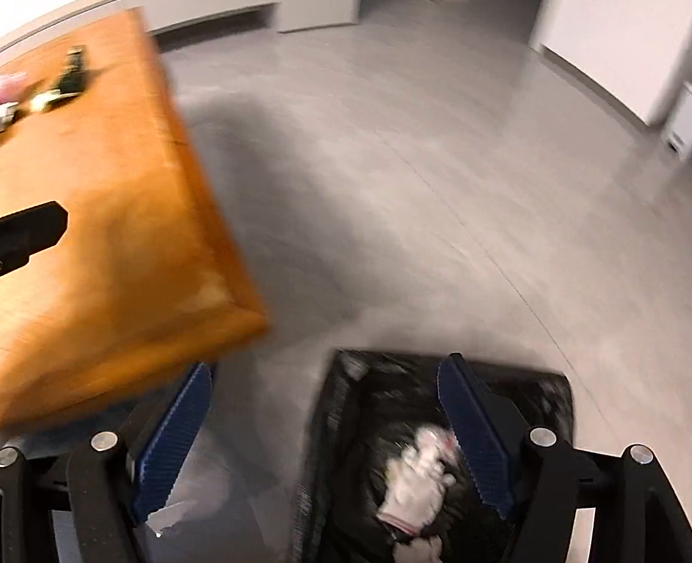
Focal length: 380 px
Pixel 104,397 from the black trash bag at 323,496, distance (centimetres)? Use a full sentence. A straight line from pixel 104,397 to the black trash bag at 323,496 would be 25.5 cm long.
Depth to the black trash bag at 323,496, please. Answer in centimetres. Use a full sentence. The distance from the camera to the black trash bag at 323,496 comes out to 34.3 cm.
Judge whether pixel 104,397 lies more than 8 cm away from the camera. Yep.
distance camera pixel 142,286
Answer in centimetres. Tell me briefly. The camera sees pixel 142,286 at a depth of 20.7 cm.
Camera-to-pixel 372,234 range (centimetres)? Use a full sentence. From where the picture was taken, pixel 372,234 is about 80.4 cm away.
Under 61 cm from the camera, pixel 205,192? Yep.
